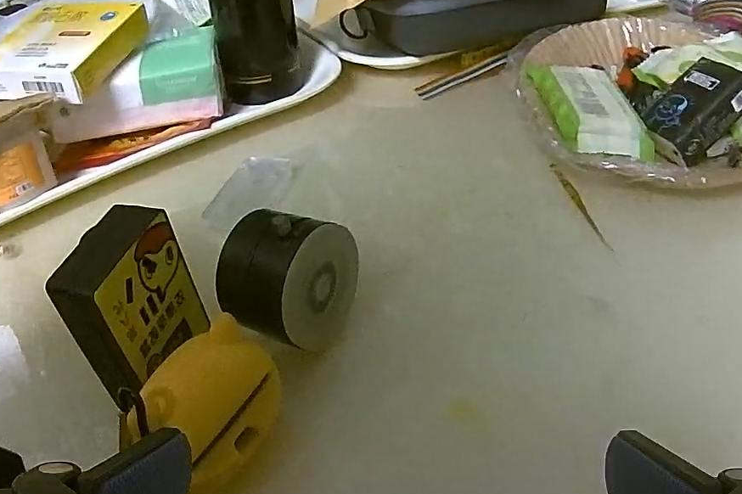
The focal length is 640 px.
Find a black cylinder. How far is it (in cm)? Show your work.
Location: (287, 278)
Opposite edges: (271, 338), (301, 216)
Apparent span = √((301 - 271)² + (338 - 216)²) = 126 px
Physical span ≈ 5.4 cm
Distance from the camera = focal length · physical span / apparent span = 640 · 5.4 / 126 = 27.4 cm
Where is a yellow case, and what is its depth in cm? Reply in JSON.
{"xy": [215, 414], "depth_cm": 22.3}
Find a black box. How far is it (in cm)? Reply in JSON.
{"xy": [130, 295], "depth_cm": 23.0}
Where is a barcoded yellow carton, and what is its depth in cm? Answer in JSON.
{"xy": [62, 49], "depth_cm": 38.6}
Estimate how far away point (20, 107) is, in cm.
35.5
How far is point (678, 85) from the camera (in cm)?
37.5
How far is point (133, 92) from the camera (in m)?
0.419
